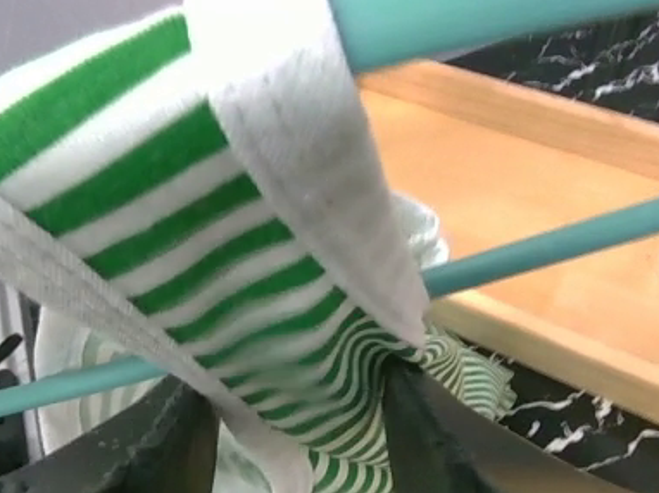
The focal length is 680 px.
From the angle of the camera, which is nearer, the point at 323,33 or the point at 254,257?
the point at 323,33

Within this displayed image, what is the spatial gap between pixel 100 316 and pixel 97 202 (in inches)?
0.86

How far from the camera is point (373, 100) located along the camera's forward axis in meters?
0.71

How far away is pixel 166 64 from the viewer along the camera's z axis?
0.07m

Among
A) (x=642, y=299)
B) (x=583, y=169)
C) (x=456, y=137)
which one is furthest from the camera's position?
(x=456, y=137)

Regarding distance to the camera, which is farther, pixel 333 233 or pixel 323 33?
pixel 333 233

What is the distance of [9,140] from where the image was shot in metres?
0.07

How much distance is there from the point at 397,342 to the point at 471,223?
50.0 cm

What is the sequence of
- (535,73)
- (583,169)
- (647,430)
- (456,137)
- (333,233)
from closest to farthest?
(333,233) → (647,430) → (583,169) → (456,137) → (535,73)

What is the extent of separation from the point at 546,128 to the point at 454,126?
0.09 m

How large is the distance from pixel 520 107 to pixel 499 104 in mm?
20

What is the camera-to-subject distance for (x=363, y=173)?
0.271 feet

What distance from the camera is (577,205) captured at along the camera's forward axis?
607mm

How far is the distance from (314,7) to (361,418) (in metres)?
0.10

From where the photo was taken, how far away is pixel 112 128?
6.9 cm

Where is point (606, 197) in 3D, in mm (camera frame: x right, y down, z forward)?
(245, -43, 610)

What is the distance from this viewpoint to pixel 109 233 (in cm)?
7.9

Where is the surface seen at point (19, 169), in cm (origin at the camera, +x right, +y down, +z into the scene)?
(-3.2, -0.8, 7.0)

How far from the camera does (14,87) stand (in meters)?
0.07

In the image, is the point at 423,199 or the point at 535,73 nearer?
the point at 423,199

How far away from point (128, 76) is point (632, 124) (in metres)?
0.60

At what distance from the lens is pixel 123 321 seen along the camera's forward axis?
3.64 inches

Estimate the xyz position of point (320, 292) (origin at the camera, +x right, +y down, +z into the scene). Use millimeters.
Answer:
(-1, 7, 99)
